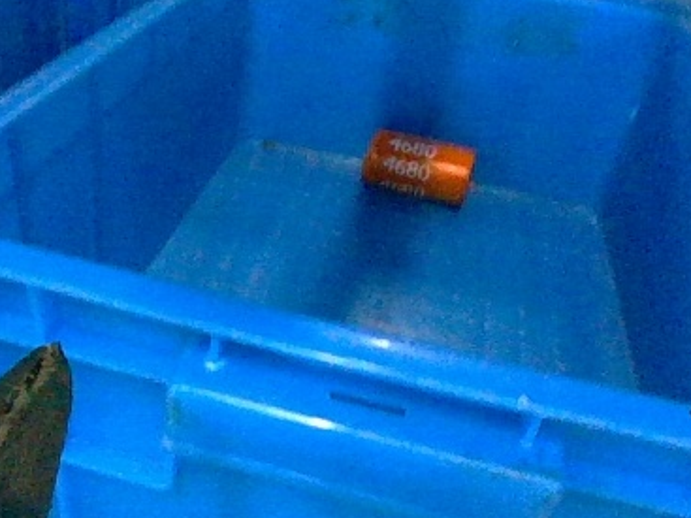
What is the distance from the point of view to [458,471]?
195mm

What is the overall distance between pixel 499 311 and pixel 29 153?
0.314 metres

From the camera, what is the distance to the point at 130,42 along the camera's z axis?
14.07 inches

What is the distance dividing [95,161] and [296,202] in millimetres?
230

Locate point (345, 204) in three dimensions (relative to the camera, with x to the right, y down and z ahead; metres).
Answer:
(-0.001, -0.041, 0.567)

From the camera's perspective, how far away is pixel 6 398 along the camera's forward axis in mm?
83

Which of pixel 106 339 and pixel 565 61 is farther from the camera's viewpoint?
pixel 565 61

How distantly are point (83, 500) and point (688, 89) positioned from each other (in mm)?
422

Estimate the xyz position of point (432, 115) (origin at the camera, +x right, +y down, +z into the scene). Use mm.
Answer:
(66, -111, 592)

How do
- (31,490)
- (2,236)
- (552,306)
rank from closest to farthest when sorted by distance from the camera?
(31,490), (2,236), (552,306)

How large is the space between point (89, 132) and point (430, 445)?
0.222 metres

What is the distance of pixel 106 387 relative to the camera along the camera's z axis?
212 millimetres

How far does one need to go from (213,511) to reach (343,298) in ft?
0.823

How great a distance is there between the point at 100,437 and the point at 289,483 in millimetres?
62

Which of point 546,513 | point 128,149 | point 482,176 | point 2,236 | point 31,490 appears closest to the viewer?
point 31,490

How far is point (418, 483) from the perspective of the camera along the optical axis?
20.1 centimetres

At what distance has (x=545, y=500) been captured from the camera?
0.628 ft

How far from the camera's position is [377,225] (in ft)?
1.810

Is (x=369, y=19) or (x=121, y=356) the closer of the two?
(x=121, y=356)

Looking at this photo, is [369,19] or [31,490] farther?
[369,19]

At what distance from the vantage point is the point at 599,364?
0.467 meters

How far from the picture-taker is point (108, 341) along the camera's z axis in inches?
7.97

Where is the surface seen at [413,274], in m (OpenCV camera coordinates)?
(0.044, 0.010, 0.513)
